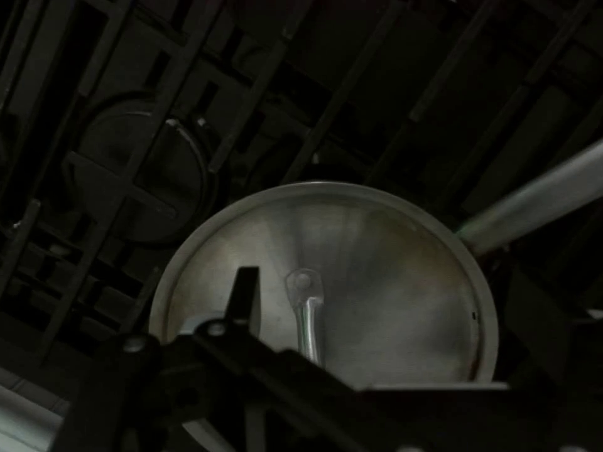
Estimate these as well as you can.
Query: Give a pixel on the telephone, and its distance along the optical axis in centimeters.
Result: This photo doesn't show any telephone.
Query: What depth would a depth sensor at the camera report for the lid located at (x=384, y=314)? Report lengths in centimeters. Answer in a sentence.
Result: The camera sees the lid located at (x=384, y=314) at a depth of 24.4 cm.
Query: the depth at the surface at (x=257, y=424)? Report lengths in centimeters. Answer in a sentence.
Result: As far as I can tell, the surface at (x=257, y=424) is 9.7 cm from the camera.
